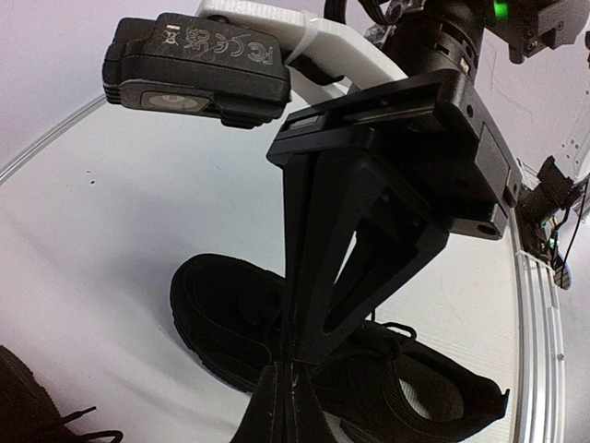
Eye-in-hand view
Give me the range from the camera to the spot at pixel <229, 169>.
About 15.4 in.
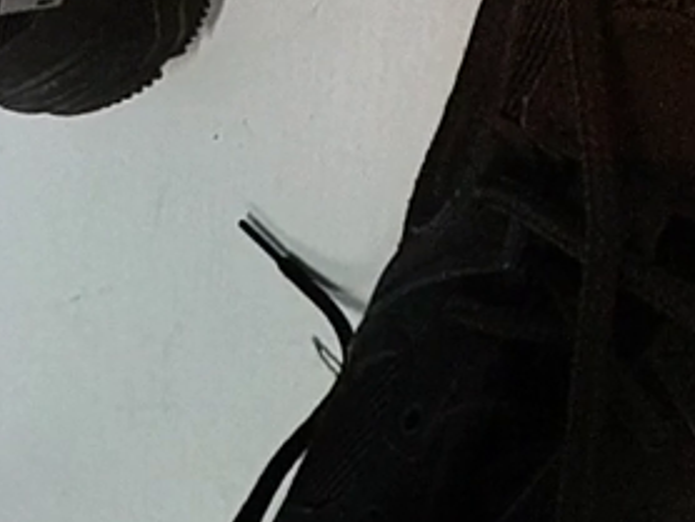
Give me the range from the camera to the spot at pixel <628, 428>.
About 3.8 in.
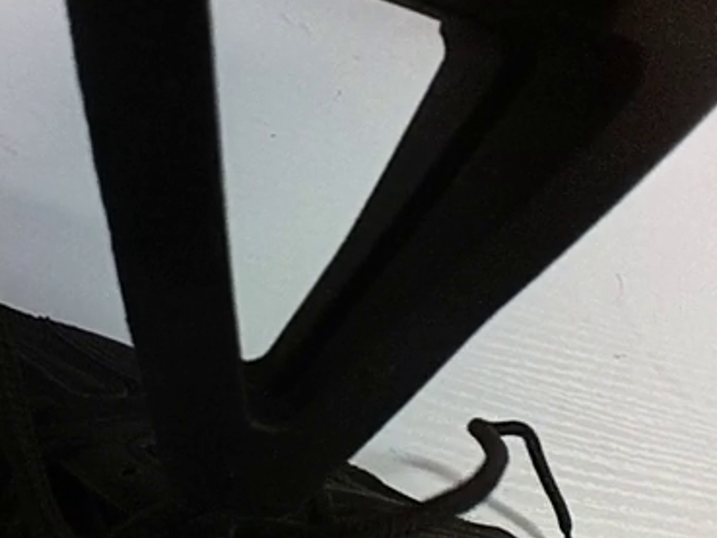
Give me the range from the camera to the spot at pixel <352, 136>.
About 11.2 in.
